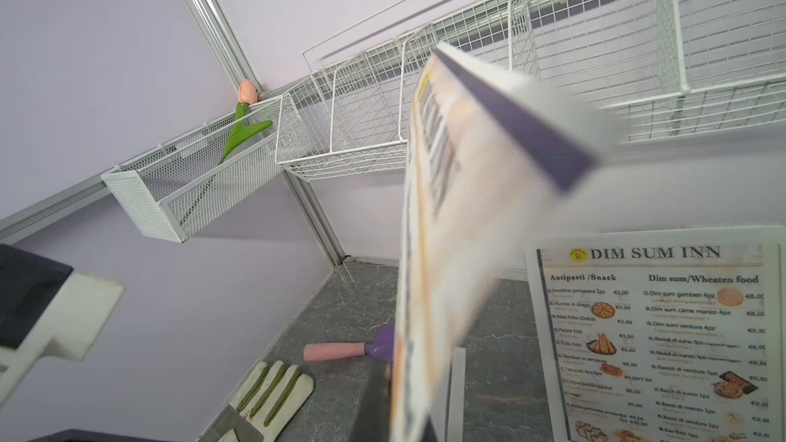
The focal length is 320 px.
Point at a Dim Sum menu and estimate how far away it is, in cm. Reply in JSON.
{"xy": [655, 314], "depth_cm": 25.3}
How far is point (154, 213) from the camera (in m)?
0.42
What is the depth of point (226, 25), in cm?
62.5
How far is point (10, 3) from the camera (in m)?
0.42
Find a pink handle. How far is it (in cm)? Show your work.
Pixel: (317, 351)
Endpoints: (303, 353), (364, 349)
Size in pixels = √((364 − 303)² + (353 − 349)²) = 61 px
Actual size ≈ 10.0 cm
Distance from the camera = focal length × actual size / size in pixels = 320 × 10.0 / 61 = 52.5 cm
